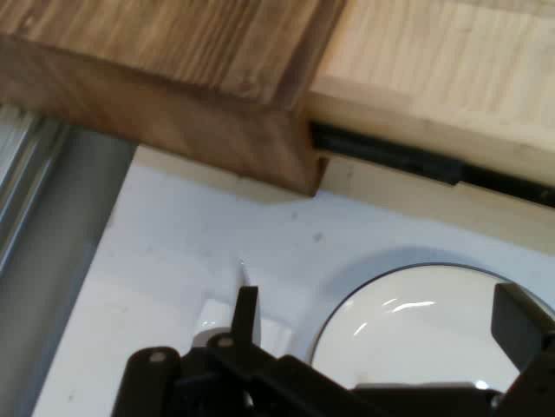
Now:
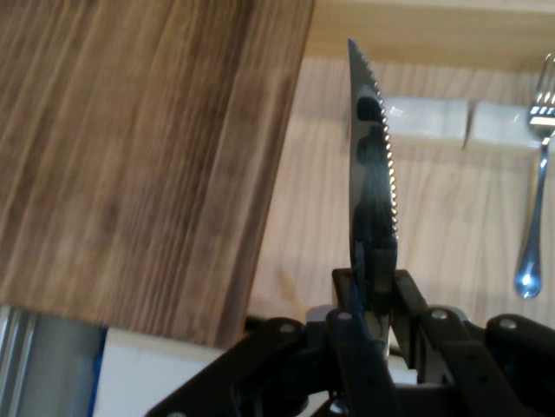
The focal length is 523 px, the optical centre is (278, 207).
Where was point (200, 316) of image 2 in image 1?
[258, 71]
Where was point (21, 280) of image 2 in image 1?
[58, 22]
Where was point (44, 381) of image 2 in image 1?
[50, 230]
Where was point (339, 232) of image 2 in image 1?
[414, 74]
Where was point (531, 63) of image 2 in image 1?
out of view
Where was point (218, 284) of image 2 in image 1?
[285, 42]
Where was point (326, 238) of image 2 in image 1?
[398, 79]
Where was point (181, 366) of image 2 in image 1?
[211, 191]
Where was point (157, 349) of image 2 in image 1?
[187, 172]
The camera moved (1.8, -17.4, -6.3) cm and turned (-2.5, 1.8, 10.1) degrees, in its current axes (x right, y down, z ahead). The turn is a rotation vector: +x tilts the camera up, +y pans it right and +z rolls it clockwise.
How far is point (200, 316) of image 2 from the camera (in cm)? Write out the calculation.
Same point in image 1: (258, 71)
Lens distortion: small
Corrected for the turn = (258, 71) rotated by (2.5, -1.8, -10.1) degrees = (215, 53)
Disparity in y = 53 − 316 = -263 px
Pixels from centre = 53 − 207 = -154 px
Depth = (focal length × move down − pixels from centre × move ahead) ÷ disparity = (523 × (-17.4) − (-154) × (-6.3)) ÷ (-263) = (-9100.2 − 970.2) ÷ (-263) = -10070.4 ÷ (-263) = 38.3 cm
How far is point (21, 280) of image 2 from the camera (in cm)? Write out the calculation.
Same point in image 1: (58, 22)
Lens distortion: small
Corrected for the turn = (58, 22) rotated by (2.5, -1.8, -10.1) degrees = (3, 38)
Disparity in y = 38 − 280 = -242 px
Pixels from centre = 38 − 207 = -169 px
Depth = (focal length × move down − pixels from centre × move ahead) ÷ disparity = (523 × (-17.4) − (-169) × (-6.3)) ÷ (-242) = (-9100.2 − 1064.7) ÷ (-242) = -10164.9 ÷ (-242) = 42.0 cm
